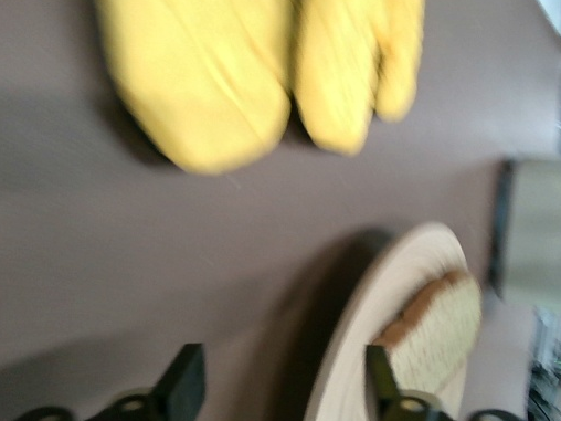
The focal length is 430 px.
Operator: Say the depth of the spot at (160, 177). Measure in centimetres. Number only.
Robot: 18.0
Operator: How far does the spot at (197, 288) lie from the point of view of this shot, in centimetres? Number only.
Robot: 20.1
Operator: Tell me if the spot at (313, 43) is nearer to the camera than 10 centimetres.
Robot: No
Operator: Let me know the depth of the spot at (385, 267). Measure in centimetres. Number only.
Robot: 26.0
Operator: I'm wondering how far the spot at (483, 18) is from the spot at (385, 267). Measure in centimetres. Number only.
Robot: 41.5
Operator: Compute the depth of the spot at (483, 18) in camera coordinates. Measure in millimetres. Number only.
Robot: 512
